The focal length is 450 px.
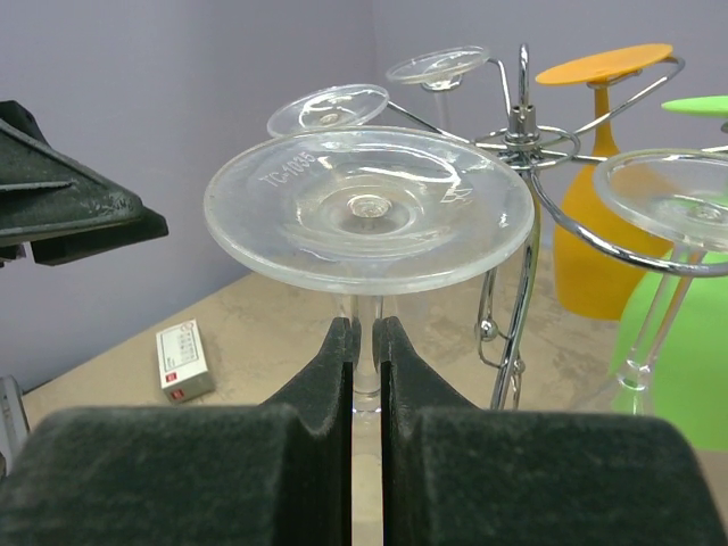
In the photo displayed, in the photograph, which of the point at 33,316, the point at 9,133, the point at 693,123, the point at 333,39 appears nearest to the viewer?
the point at 9,133

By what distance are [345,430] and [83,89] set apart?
0.663 m

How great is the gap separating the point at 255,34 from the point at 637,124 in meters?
0.554

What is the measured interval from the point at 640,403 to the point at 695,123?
1.597 feet

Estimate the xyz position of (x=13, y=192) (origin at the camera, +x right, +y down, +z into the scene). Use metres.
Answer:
(-0.169, -0.041, 0.208)

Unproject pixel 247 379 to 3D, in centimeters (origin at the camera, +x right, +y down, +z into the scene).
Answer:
(-15.7, 12.7, 56.4)

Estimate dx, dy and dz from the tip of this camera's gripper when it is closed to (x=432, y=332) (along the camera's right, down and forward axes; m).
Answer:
(0.082, 0.055, 0.441)

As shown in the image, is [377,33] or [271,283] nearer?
[271,283]

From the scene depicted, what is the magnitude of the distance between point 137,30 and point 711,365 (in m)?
0.694

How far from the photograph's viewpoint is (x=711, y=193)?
0.144 meters

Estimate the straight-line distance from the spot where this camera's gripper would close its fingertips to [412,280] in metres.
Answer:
0.055

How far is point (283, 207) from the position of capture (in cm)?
12.0

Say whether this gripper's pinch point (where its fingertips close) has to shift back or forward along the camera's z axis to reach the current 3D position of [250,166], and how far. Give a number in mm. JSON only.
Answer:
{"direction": "back", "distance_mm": 18}

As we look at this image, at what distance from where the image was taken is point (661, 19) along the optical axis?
0.493 m

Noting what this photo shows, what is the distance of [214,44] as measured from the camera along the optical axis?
638mm

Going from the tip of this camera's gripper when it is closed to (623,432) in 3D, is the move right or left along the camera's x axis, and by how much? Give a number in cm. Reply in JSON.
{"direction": "right", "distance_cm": 2.0}

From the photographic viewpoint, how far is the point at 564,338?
55.1cm

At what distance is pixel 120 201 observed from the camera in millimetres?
225

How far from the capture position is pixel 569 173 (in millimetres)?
661

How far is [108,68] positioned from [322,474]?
0.678m

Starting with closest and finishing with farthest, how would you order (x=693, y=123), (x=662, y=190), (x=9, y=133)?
(x=662, y=190) → (x=9, y=133) → (x=693, y=123)

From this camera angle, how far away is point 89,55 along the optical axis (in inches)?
21.57

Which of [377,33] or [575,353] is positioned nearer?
[575,353]

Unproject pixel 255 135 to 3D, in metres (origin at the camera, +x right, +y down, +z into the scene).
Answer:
(-0.190, -0.234, 0.728)

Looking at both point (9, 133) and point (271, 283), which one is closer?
point (9, 133)

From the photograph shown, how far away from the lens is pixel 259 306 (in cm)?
68.6

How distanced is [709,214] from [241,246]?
137 millimetres
